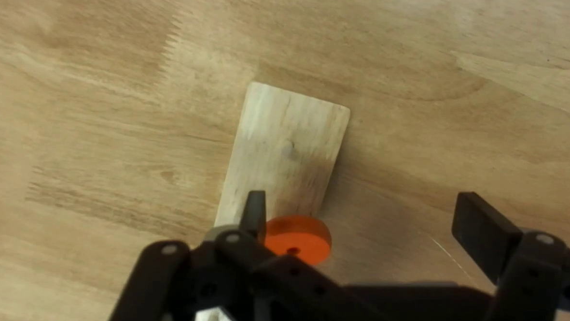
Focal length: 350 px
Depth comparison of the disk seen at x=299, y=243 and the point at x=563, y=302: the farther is the disk seen at x=299, y=243.
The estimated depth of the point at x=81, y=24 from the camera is 178 millimetres.
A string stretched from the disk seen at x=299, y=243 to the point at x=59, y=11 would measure 162 millimetres.
